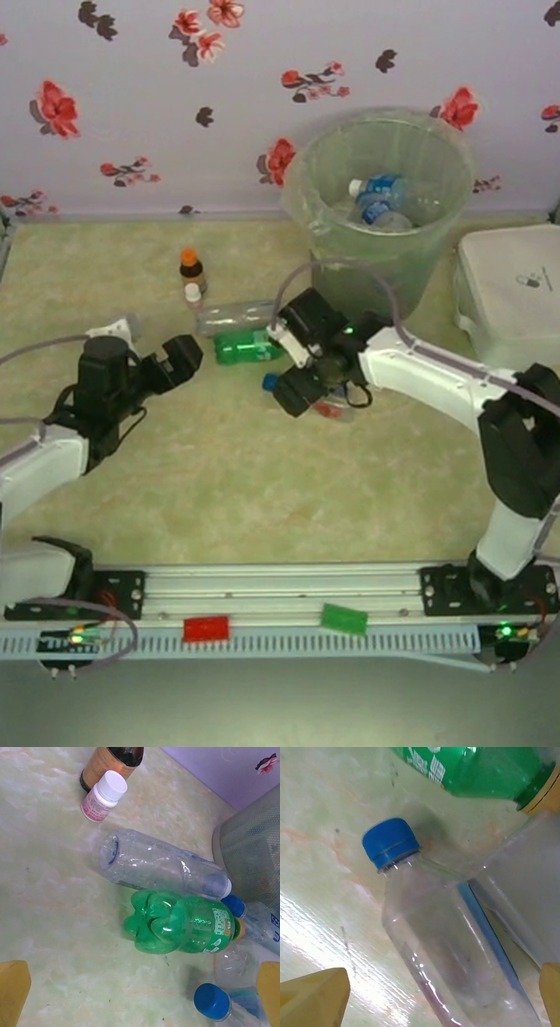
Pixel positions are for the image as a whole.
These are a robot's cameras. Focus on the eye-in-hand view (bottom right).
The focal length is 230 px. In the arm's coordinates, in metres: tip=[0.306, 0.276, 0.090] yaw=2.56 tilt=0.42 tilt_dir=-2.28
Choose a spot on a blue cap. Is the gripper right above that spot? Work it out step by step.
Blue cap: at (389, 843)
Going straight down, the gripper lands at: (441, 958)
Gap right in the picture: about -0.027 m
Gap up in the picture: about 0.060 m
Picture right, in the arm's axes = (cos(yaw), sin(yaw)) = (cos(2.56), sin(2.56)) = (-0.836, 0.549)
Picture up, in the arm's axes = (-sin(yaw), cos(yaw)) = (-0.549, -0.836)
Move = gap right * picture right + gap up * picture up = -0.027 * (-0.836, 0.549) + 0.060 * (-0.549, -0.836) = (-0.010, -0.065) m
Target = tip + move = (0.306, 0.276) + (-0.010, -0.065) = (0.296, 0.211) m
Distance to move = sqrt((-0.010)^2 + (-0.065)^2) = 0.066 m
Lined up (within 0.02 m)? 0.066 >= 0.02, so no
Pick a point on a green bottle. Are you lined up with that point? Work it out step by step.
Green bottle: at (485, 768)
Going straight down, the gripper lands at: (441, 958)
Gap right in the picture: about 0.024 m
Gap up in the picture: about 0.096 m
Picture right, in the arm's axes = (cos(yaw), sin(yaw)) = (cos(2.56), sin(2.56)) = (-0.836, 0.549)
Picture up, in the arm's axes = (-sin(yaw), cos(yaw)) = (-0.549, -0.836)
Move = gap right * picture right + gap up * picture up = 0.024 * (-0.836, 0.549) + 0.096 * (-0.549, -0.836) = (-0.073, -0.067) m
Target = tip + move = (0.306, 0.276) + (-0.073, -0.067) = (0.233, 0.209) m
Distance to move = sqrt((-0.073)^2 + (-0.067)^2) = 0.099 m
Lined up (within 0.02 m)? 0.099 >= 0.02, so no
